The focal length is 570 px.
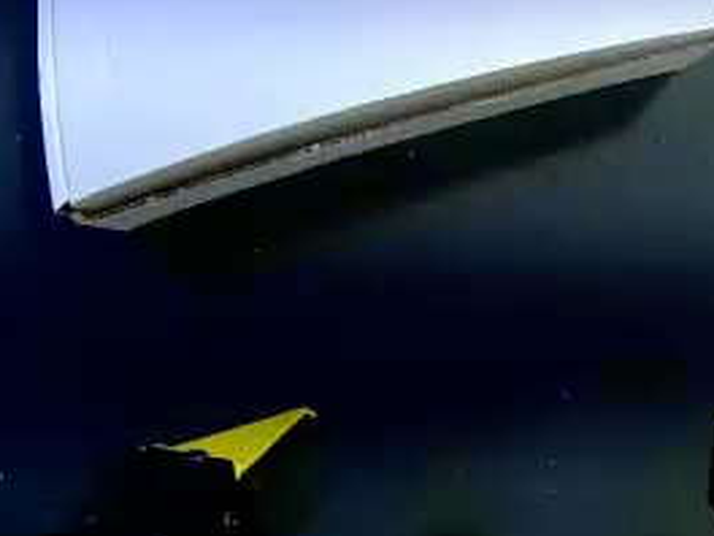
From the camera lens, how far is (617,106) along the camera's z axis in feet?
0.549

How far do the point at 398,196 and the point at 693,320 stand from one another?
105 millimetres

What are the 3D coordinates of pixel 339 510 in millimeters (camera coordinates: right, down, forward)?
(-9, 75, 167)

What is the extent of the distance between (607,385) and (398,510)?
3.01 inches

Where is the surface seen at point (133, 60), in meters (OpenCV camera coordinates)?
(-0.052, -0.043, 0.115)

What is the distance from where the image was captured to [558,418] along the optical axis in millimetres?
165

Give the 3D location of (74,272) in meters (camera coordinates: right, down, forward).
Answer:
(-0.095, 0.003, 0.173)

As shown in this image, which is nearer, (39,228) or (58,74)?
(58,74)

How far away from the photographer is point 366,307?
0.169 metres

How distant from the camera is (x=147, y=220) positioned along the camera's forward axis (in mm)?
162

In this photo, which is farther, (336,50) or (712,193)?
(712,193)

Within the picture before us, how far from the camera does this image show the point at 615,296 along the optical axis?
166mm

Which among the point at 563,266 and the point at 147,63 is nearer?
the point at 147,63

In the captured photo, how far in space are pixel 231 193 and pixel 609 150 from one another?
119 millimetres

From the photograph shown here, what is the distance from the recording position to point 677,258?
0.165 meters

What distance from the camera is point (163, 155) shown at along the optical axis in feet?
0.378

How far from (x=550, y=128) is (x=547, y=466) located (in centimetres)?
10.8

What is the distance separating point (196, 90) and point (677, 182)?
15.0 centimetres

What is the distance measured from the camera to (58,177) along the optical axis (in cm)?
11.4

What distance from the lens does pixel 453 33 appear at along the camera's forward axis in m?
0.117

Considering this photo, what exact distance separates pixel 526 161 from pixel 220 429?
0.414 ft
